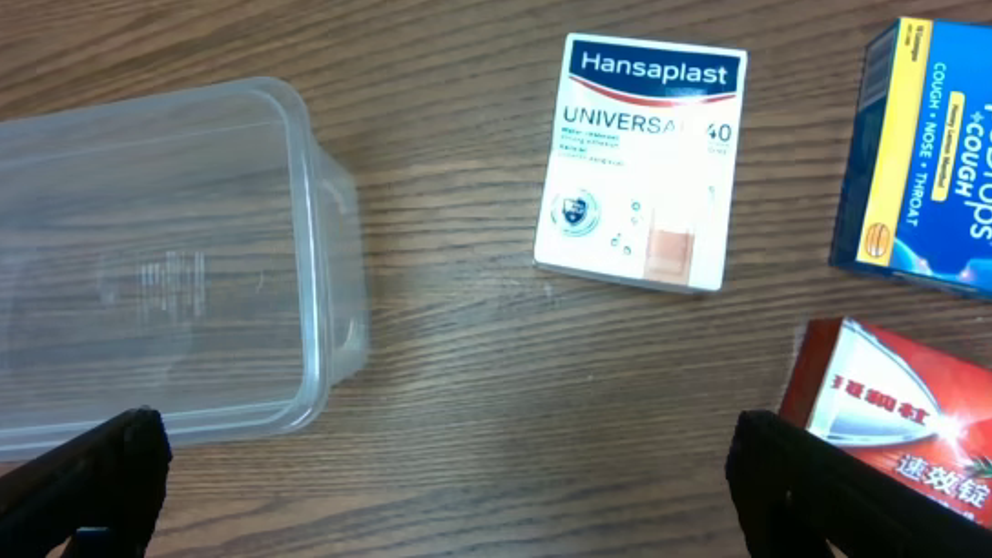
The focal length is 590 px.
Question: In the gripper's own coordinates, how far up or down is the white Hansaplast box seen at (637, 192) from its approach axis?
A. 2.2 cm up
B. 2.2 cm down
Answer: B

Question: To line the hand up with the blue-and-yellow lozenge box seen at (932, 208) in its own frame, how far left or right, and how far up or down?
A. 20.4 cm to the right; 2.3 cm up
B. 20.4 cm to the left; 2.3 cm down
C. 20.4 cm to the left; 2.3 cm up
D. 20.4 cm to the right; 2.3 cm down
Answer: D

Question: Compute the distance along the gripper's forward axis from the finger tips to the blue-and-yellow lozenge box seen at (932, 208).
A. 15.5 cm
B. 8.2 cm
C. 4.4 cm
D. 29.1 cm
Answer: A

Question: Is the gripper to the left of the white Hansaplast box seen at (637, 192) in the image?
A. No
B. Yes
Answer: B

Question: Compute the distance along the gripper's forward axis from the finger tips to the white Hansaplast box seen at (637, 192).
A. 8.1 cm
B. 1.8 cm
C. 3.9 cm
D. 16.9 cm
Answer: D

